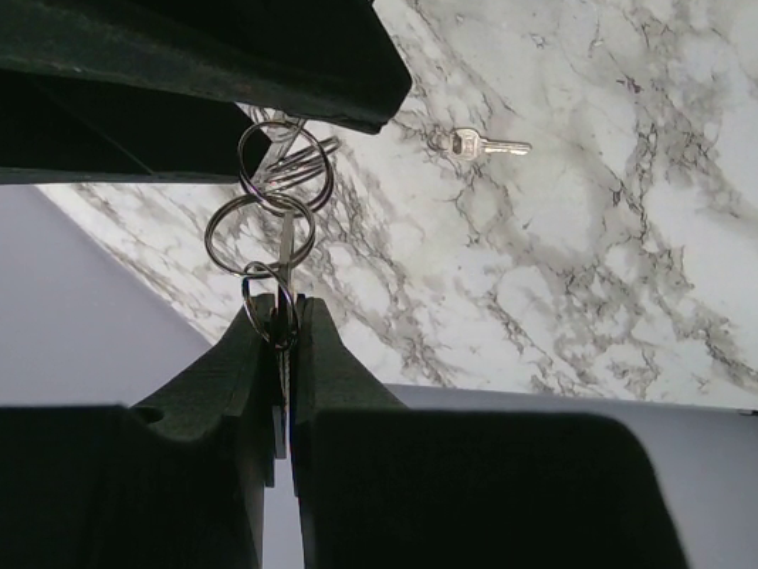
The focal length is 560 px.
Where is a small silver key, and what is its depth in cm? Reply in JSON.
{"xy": [469, 145], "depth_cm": 38.0}
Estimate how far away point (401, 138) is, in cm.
40.1
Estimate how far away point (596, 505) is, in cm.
3.0
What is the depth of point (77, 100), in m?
0.112
